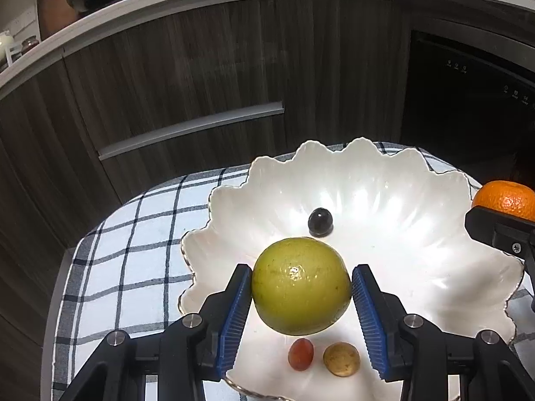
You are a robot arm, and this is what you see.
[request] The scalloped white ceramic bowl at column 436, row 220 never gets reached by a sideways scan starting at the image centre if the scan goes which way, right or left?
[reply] Left.
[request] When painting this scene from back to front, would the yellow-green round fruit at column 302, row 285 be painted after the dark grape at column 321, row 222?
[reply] Yes.
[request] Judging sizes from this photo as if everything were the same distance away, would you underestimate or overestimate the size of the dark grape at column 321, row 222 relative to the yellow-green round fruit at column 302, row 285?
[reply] Underestimate.
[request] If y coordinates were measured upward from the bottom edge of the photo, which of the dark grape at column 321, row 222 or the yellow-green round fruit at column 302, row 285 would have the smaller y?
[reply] The yellow-green round fruit.
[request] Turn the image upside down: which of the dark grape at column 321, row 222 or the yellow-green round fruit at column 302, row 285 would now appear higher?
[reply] The yellow-green round fruit.
